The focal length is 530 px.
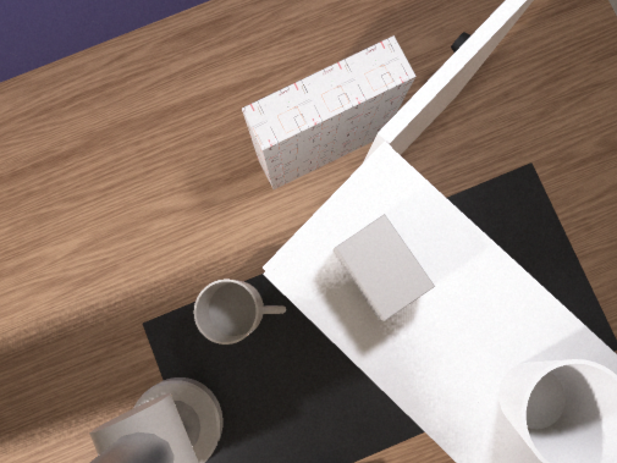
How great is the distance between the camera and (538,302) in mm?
464

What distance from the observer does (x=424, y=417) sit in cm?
45.2

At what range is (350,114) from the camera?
0.638 meters

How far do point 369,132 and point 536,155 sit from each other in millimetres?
287

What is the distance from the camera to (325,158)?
0.807 metres

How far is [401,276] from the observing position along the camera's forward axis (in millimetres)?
425

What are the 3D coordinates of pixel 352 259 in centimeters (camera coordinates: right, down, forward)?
(3.5, 2.2, 42.6)

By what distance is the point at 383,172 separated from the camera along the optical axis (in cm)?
47.4

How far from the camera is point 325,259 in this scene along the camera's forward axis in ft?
1.526

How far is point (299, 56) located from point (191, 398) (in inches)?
22.14

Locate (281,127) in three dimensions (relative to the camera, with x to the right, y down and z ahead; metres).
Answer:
(-0.031, -0.119, 0.609)

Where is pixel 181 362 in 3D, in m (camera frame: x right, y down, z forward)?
(-0.195, 0.201, 0.817)

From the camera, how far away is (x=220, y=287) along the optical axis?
0.826 meters

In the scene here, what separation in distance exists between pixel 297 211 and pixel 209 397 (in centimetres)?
30.9

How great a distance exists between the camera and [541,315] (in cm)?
46.3
